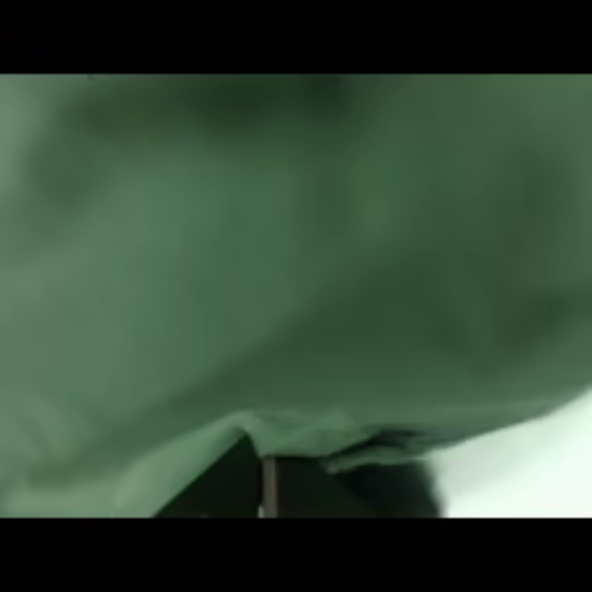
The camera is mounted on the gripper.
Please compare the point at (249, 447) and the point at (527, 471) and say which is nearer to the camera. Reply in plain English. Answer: Looks like the point at (249, 447).
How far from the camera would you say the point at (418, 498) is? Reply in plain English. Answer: The depth is 9.7 inches.
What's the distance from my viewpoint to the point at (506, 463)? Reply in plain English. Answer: Roughly 8.9 inches from the viewpoint.
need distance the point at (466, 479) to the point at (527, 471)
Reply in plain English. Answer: About 0.9 inches apart.
